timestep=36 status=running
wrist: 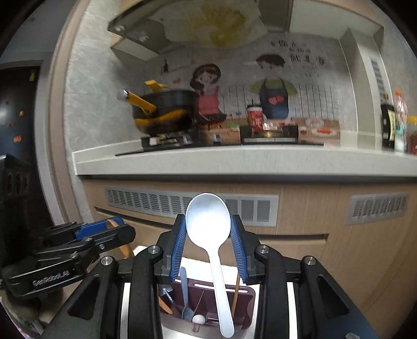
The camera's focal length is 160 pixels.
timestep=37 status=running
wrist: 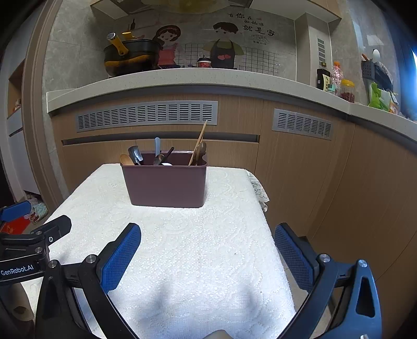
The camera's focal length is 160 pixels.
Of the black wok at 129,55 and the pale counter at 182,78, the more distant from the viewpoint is the black wok.
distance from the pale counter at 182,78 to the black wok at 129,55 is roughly 37 cm
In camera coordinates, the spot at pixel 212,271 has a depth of 22 cm.
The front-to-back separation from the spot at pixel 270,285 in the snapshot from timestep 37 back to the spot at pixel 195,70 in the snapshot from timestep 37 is 22 cm.
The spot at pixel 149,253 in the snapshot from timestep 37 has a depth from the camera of 24 cm.
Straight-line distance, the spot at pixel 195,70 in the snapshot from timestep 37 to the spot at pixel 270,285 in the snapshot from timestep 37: 54 cm.
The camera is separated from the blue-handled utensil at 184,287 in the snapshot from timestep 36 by 24 cm.
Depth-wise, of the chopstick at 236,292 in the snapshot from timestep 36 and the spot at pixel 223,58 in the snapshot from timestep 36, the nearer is the chopstick at 236,292 in the snapshot from timestep 36.
